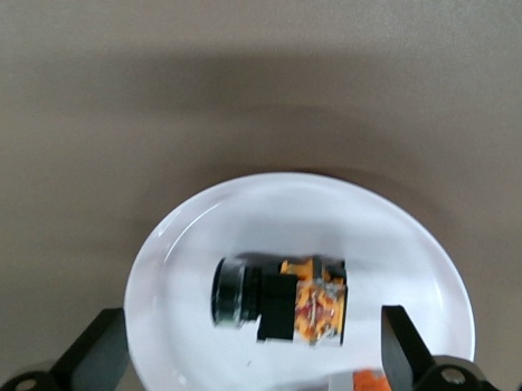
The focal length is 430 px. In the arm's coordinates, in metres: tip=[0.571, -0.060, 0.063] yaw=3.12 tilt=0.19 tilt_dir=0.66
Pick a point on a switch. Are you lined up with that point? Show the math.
Switch: at (281, 299)
Spot straight below the gripper: (280, 236)
Gap right in the image ≈ 0.004 m
Gap up in the image ≈ -0.025 m
Image right, in the arm's axes = (cos(yaw), sin(yaw)) = (cos(3.12), sin(3.12)) = (-1.000, 0.022)
Image up, in the arm's axes = (-sin(yaw), cos(yaw)) = (-0.022, -1.000)
Move = gap right × image right + gap up × image up = 0.004 × (-1.000, 0.022) + (-0.025) × (-0.022, -1.000) = (-0.003, 0.025) m
Target = tip + move = (0.571, -0.060) + (-0.003, 0.025) = (0.568, -0.035) m
Distance to move = √((-0.003)² + 0.025²) = 0.025 m
Lined up (within 0.02 m)? 0.025 ≥ 0.02, so no
